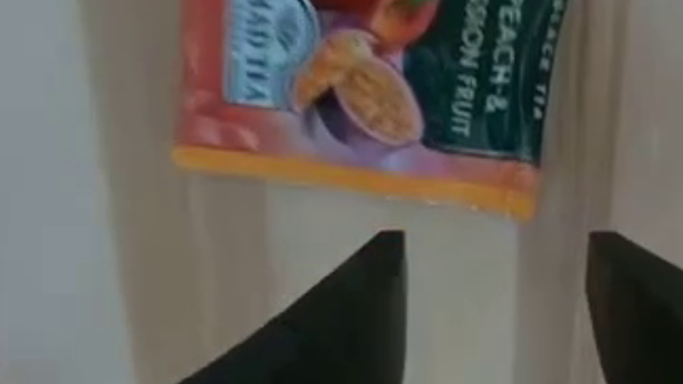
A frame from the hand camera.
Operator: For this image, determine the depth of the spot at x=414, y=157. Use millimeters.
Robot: Looking through the camera, the spot at x=414, y=157 is about 135 millimeters away.
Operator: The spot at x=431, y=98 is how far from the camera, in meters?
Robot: The camera sees the spot at x=431, y=98 at a depth of 0.130 meters.
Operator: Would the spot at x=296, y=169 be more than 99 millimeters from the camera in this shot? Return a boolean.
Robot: True
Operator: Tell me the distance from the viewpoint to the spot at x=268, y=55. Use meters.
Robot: Seen from the camera, the spot at x=268, y=55 lies at a depth of 0.135 meters.
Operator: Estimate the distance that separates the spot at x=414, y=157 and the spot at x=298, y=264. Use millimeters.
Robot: Straight-line distance, the spot at x=414, y=157 to the spot at x=298, y=264: 40 millimeters.
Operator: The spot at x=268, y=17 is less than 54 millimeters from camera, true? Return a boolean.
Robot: False
